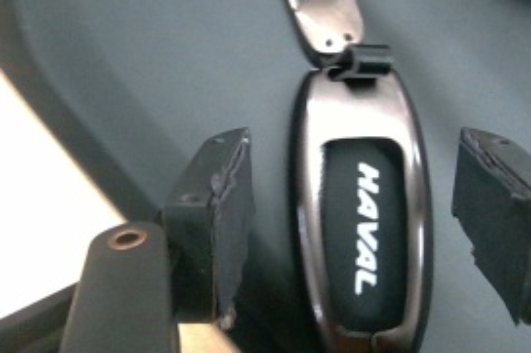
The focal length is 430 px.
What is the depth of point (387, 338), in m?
0.095
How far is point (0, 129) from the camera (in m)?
0.137
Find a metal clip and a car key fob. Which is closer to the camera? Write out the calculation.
Metal clip: pixel (328, 16), depth: about 14.5 cm
Car key fob: pixel (360, 178), depth: about 10.5 cm
Compare the depths: 10.5 < 14.5
Answer: car key fob
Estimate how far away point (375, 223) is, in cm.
10.1
